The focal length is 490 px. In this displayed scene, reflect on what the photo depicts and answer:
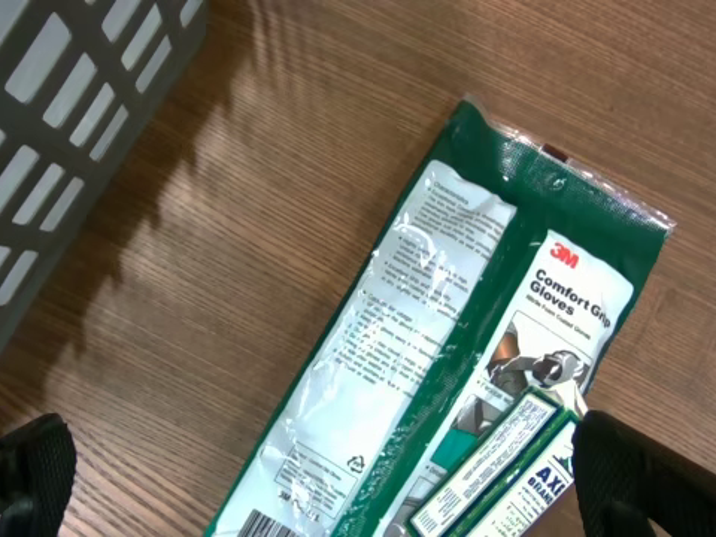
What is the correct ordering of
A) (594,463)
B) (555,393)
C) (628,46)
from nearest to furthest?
(594,463), (555,393), (628,46)

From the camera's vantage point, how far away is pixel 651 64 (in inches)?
11.31

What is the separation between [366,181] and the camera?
26.4 centimetres

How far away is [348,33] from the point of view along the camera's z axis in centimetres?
27.2

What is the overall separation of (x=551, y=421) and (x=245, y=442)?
147 mm

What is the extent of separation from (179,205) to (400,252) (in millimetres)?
119

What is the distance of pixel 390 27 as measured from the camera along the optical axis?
0.902 feet

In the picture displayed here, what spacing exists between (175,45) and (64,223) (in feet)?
0.314

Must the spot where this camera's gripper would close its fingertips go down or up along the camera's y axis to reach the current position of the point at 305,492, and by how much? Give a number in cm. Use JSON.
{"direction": "down", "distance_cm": 7.2}

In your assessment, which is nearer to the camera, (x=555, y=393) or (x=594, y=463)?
(x=594, y=463)

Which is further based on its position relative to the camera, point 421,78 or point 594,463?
point 421,78

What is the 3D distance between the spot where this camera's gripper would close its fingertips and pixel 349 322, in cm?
14.5

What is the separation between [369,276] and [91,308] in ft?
0.476

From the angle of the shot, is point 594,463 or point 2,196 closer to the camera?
point 594,463

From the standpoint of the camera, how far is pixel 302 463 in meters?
0.228

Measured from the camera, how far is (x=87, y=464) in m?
0.236

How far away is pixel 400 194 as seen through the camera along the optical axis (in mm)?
265

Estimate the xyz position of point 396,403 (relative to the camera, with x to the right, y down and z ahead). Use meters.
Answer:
(0.018, 0.065, 0.233)

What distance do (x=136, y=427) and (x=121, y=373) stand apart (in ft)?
0.093

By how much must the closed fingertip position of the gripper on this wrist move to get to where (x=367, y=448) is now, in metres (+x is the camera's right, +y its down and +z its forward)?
(0.011, 0.051, 0.134)

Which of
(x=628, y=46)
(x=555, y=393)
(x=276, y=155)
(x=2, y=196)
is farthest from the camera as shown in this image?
(x=628, y=46)

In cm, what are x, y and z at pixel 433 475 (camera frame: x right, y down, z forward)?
(3.5, 9.7, 23.0)

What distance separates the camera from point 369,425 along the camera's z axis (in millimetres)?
231

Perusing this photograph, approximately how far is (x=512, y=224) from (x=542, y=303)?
4.2 cm

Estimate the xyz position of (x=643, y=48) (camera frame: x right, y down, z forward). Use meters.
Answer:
(0.164, -0.127, 0.288)

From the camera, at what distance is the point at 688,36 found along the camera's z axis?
291 millimetres

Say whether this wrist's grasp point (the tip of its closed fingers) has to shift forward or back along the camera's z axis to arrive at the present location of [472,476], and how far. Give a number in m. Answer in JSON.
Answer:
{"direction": "forward", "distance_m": 0.126}
